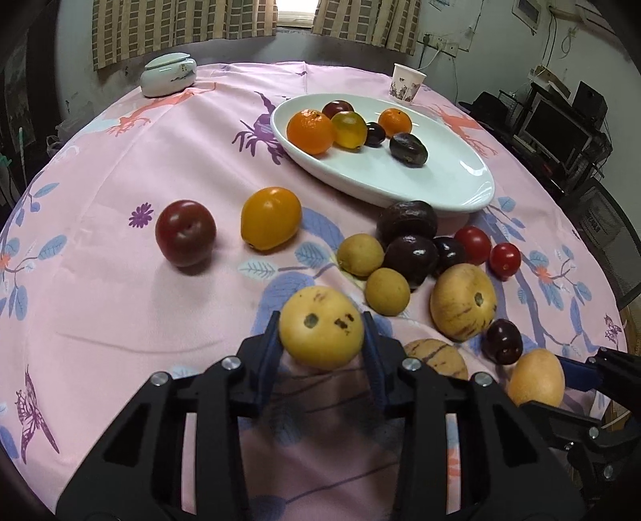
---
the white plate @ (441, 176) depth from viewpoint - 25 centimetres
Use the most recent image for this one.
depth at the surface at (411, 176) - 23 centimetres
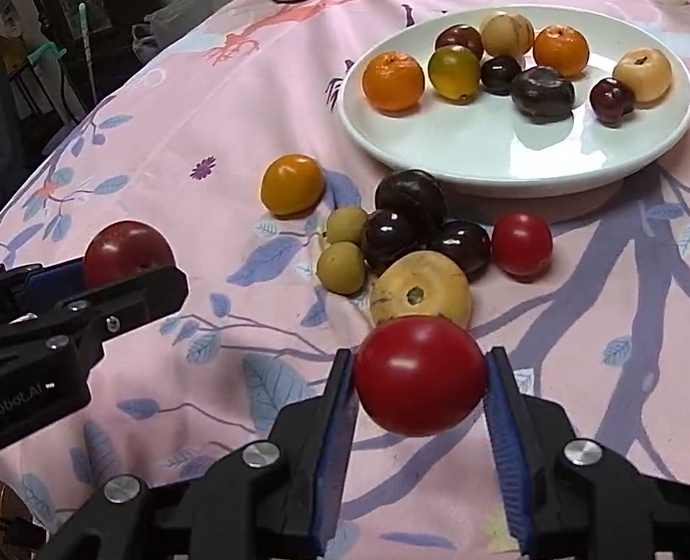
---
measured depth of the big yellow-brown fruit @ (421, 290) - 21 centimetres
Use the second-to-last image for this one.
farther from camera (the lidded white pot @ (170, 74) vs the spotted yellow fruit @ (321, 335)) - the lidded white pot
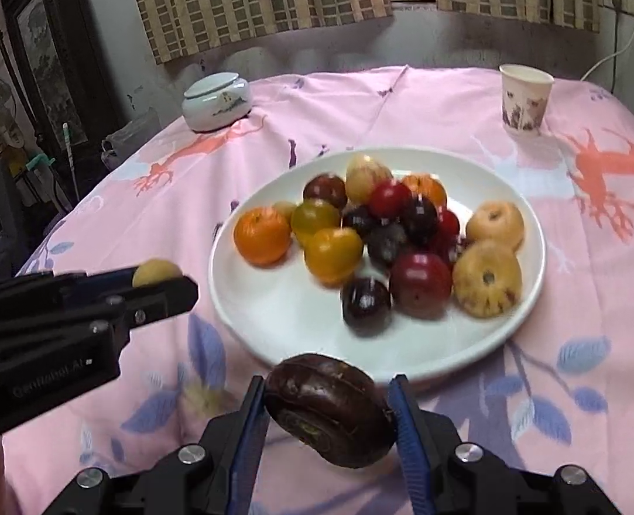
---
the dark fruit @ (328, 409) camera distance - 9 centimetres
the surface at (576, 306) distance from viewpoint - 20 centimetres
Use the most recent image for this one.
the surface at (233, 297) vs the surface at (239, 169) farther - the surface at (239, 169)
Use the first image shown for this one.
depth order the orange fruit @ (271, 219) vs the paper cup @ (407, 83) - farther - the paper cup
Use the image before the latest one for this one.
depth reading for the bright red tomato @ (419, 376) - 11 centimetres
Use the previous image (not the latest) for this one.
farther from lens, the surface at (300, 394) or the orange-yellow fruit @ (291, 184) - the orange-yellow fruit @ (291, 184)
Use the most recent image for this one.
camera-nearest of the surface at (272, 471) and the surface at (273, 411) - the surface at (273, 411)
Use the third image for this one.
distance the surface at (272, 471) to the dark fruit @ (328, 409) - 12 centimetres
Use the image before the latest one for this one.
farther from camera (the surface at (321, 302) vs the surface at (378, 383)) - the surface at (321, 302)
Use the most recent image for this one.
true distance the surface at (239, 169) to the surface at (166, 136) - 31 centimetres
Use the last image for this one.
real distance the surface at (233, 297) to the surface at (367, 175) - 14 centimetres
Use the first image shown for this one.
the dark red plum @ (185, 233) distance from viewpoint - 13 centimetres
